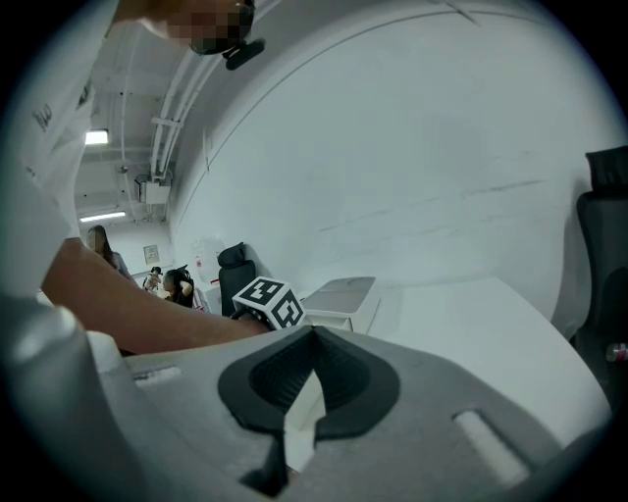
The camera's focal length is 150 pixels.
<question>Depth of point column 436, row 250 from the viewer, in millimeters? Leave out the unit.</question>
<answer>458</answer>
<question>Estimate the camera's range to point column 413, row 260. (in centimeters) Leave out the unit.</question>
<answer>51.0</answer>
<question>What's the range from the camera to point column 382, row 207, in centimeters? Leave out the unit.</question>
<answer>54.3</answer>
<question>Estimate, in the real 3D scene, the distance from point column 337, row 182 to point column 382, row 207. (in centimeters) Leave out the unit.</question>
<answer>22.7</answer>
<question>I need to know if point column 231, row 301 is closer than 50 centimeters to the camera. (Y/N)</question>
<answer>N</answer>
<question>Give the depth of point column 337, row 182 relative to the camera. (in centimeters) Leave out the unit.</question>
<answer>62.2</answer>
